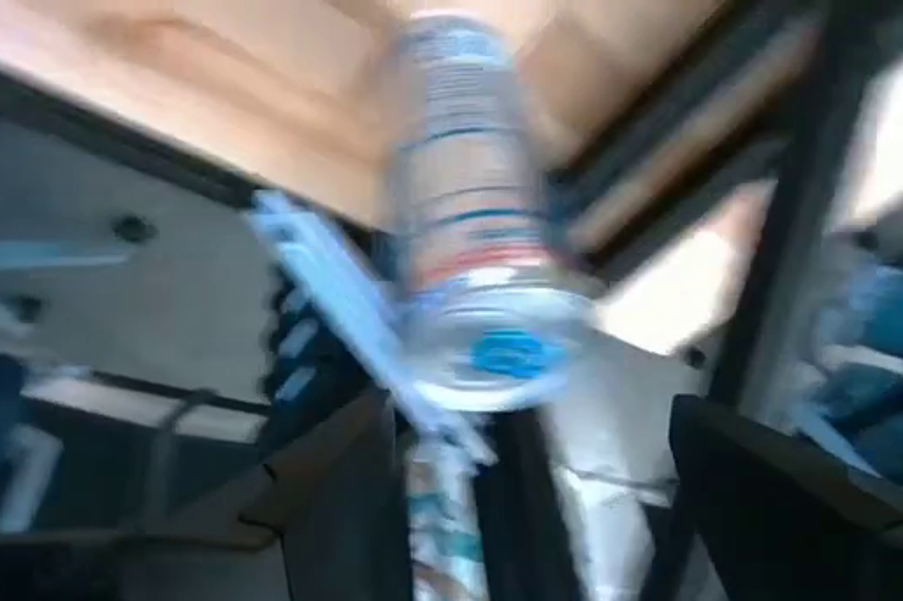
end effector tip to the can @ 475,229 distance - 6.1 centimetres
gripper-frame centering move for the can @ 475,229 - 1.6 centimetres to the left, then 2.4 centimetres up
